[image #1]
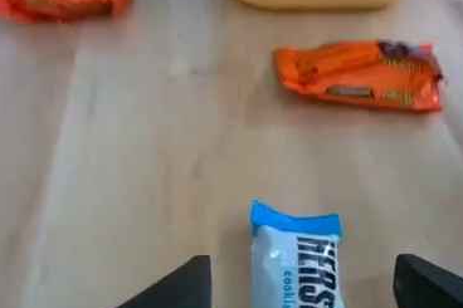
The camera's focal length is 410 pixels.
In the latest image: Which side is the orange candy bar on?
right
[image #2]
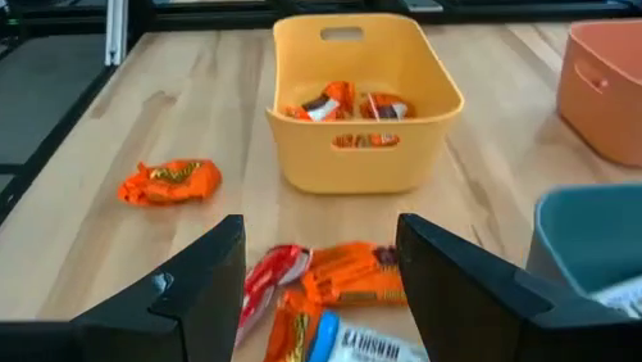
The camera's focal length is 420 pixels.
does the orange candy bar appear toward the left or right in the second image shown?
left
